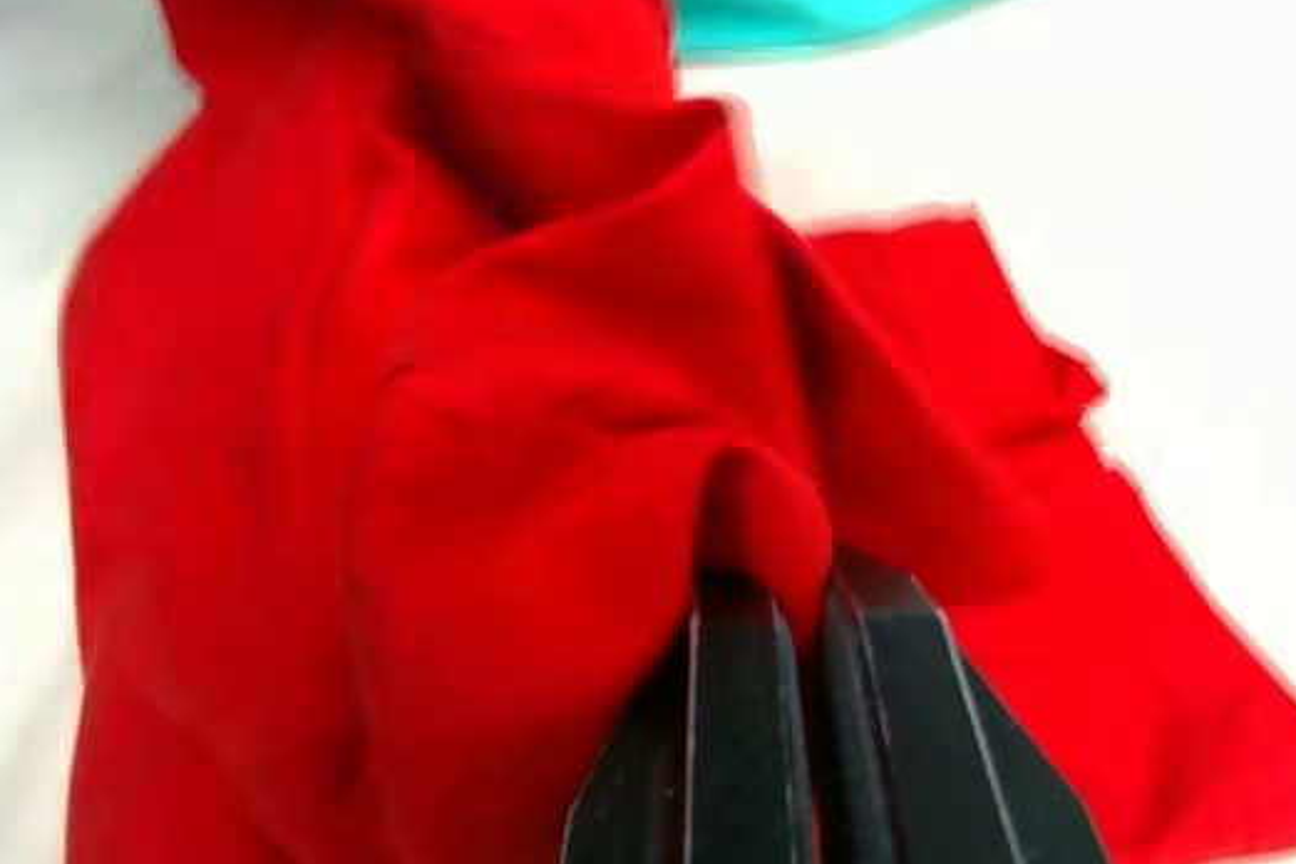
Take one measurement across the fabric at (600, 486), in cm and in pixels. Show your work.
Actual span ≈ 20.9 cm
Edges: (73, 486), (1130, 486)
Apparent span = 1130 − 73 = 1057 px
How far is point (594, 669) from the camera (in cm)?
7.2
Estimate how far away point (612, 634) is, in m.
0.073
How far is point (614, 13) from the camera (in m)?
0.142
